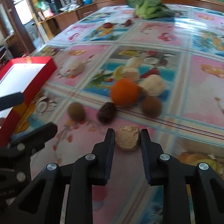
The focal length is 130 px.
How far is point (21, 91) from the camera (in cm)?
22.2
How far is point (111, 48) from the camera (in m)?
0.255
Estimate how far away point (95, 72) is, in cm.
21.4
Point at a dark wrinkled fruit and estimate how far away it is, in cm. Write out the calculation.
Position in the image: (107, 113)
Opposite edges: (99, 121), (115, 105)
Apparent span = √((115 - 99)² + (121 - 105)²) = 23 px
Real span ≈ 2.5 cm
Distance = focal length × real span / apparent span = 130 × 2.5 / 23 = 14.1 cm
